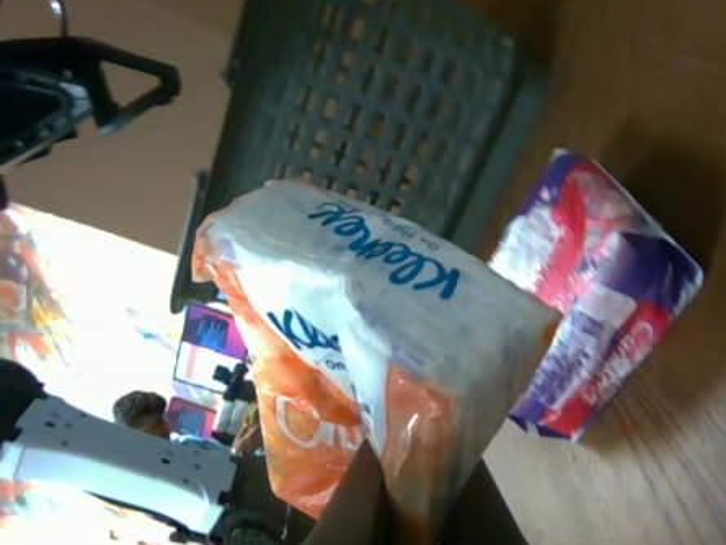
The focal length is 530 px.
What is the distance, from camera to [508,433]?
0.37 metres

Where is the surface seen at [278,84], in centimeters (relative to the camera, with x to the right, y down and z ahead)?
(-7.3, -16.5, 47.2)

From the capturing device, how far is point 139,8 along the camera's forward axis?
807 millimetres

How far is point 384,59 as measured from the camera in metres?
0.48

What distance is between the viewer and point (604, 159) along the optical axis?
0.36 m

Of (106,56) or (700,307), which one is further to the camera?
(106,56)

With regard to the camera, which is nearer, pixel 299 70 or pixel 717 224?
pixel 717 224

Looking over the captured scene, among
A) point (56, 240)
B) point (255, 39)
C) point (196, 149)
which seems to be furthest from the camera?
point (56, 240)

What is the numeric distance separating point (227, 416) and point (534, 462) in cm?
213.3

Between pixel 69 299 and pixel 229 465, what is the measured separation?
8.672ft

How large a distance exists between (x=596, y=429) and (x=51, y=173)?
89.5 cm

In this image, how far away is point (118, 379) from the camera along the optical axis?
2.95 meters

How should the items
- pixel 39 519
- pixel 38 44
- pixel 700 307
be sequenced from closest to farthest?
pixel 700 307 < pixel 38 44 < pixel 39 519

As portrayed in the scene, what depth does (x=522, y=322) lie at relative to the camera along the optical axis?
0.229 feet

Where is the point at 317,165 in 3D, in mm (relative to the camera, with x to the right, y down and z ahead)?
(-42, -102, 512)

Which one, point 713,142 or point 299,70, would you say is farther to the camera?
point 299,70

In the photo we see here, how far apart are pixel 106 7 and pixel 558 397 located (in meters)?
0.85

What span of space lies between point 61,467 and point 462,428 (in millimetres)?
535

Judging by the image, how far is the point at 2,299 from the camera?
110.01 inches

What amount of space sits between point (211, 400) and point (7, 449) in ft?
7.72

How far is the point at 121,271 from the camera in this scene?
279.5 cm

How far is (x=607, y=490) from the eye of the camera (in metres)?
0.26

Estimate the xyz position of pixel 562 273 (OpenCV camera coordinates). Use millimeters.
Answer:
(100, 0, 256)
